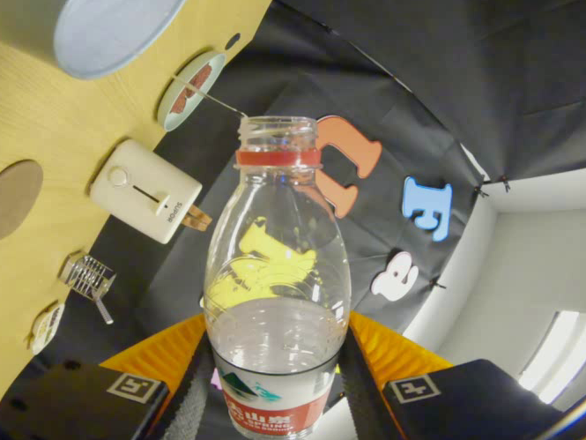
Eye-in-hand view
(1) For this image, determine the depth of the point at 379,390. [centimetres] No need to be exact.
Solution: 7
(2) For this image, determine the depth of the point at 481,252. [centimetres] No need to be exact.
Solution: 165
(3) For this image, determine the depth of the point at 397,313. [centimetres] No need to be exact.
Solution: 124
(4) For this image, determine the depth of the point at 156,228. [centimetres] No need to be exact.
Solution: 39
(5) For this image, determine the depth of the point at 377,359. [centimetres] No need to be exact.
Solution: 9
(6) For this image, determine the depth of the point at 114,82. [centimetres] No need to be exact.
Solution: 24
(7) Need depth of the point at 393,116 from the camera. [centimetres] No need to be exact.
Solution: 98
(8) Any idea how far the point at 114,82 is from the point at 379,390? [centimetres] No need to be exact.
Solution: 36
